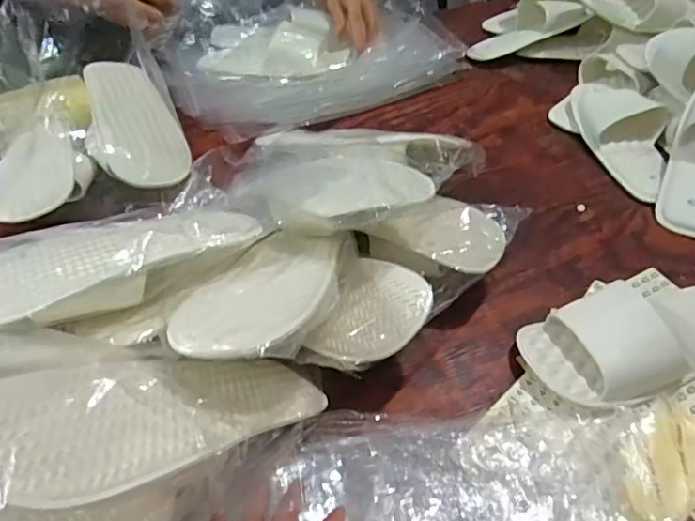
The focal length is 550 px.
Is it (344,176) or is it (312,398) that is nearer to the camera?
(312,398)

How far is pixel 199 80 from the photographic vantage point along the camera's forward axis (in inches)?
31.68

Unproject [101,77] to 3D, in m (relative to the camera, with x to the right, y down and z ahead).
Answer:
(-0.327, -0.245, 0.753)

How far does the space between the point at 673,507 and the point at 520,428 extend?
11.7cm

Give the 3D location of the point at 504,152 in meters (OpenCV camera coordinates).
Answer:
(0.213, -0.146, 0.737)

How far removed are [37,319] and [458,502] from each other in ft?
1.11

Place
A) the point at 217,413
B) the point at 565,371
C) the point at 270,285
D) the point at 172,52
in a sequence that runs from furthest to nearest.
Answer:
the point at 172,52, the point at 565,371, the point at 270,285, the point at 217,413

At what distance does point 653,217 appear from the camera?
632 millimetres

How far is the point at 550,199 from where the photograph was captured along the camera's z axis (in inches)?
26.30

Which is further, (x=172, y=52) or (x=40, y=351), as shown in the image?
(x=172, y=52)

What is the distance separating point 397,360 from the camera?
498 millimetres

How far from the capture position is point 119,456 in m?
0.32

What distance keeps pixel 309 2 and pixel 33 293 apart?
811 millimetres

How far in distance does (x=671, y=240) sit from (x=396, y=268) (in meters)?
0.34

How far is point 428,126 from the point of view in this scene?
0.78 metres

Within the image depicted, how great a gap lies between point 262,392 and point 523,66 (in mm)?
729

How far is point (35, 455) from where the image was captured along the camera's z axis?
11.84 inches

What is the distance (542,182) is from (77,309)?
0.54m

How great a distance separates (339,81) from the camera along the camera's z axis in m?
0.82

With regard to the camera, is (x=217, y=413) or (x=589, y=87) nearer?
(x=217, y=413)

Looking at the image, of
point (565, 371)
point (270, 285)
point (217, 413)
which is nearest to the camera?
point (217, 413)

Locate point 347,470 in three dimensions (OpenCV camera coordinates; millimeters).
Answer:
(1, 164, 429)

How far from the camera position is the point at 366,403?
475 mm
